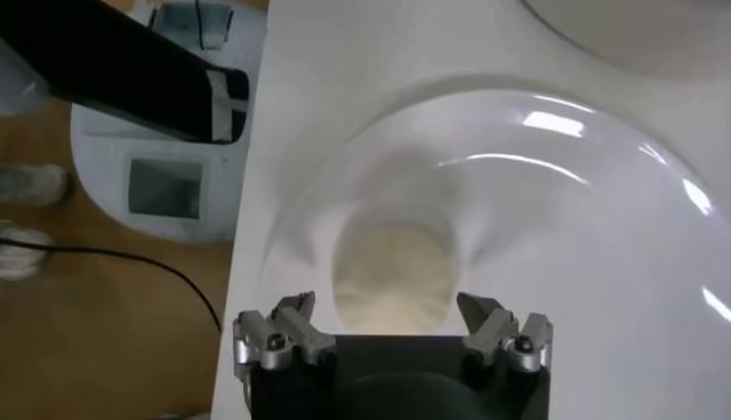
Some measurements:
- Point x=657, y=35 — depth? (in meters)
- 0.271m
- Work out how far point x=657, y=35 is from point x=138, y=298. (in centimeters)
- 123.8cm
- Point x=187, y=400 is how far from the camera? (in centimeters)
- 102.2cm
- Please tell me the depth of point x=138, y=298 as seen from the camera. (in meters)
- 1.064m
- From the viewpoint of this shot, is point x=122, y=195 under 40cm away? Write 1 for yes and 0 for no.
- 0
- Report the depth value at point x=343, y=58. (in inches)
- 11.3in
